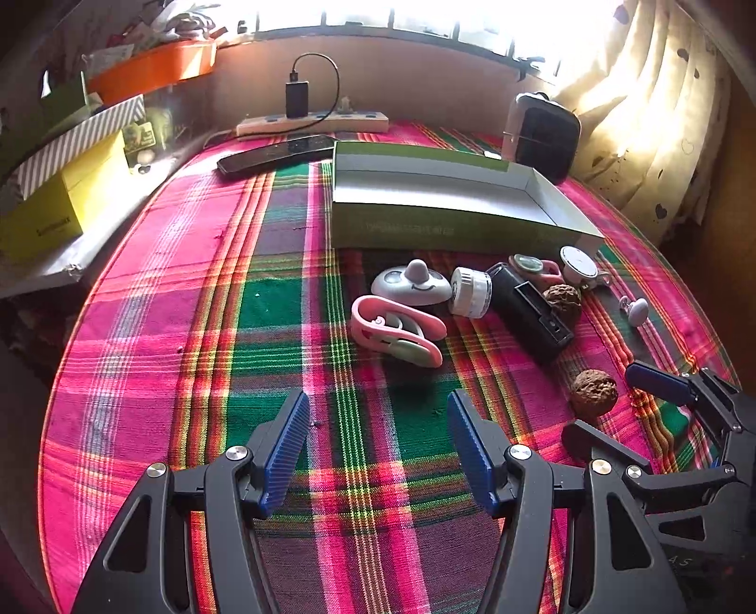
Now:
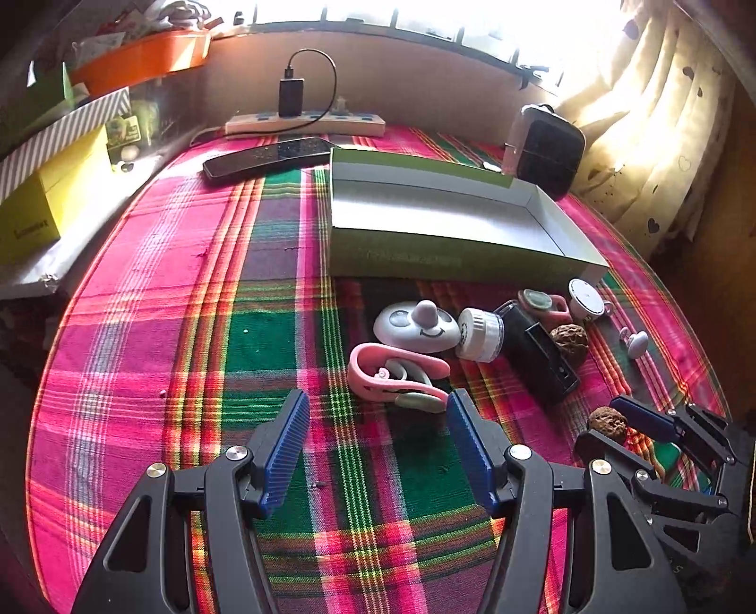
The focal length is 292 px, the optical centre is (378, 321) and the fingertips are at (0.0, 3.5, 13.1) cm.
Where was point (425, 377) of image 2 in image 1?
[419, 330]
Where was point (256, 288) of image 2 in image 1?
[267, 260]
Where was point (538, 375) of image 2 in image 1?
[531, 332]
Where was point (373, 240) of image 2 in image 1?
[371, 213]
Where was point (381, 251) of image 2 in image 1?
[379, 224]
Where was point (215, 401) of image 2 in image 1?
[227, 353]
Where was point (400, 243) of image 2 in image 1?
[397, 215]
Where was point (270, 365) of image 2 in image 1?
[277, 321]
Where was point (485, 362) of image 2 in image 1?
[476, 317]
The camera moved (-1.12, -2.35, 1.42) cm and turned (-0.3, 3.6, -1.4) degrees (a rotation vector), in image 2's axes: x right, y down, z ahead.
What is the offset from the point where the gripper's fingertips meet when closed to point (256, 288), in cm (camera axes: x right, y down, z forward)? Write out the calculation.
Same point in image 1: (267, 260)
Lens distortion: too large to triangulate
Depth by eye ≈ 16.3 cm
Right of the camera ≈ -7.2 cm
Down from the camera ≈ -2.0 cm
From the fingertips = (right, down, depth) - fingertips = (-7.2, -2.0, 16.3) - (0.0, 3.5, 13.1) = (-7.2, -5.5, 3.2) cm
Would closing now pinch that exact spot? no
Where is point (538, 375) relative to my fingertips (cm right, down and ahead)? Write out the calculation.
Same point in image 1: (531, 332)
Lens distortion: too large to triangulate
Depth by eye ≈ 13.9 cm
Right of the camera ≈ 8.7 cm
Down from the camera ≈ 2.9 cm
From the fingertips = (right, down, depth) - fingertips = (8.7, 2.9, 13.9) - (0.0, 3.5, 13.1) = (8.7, -0.6, 0.8) cm
Would closing now pinch that exact spot? no
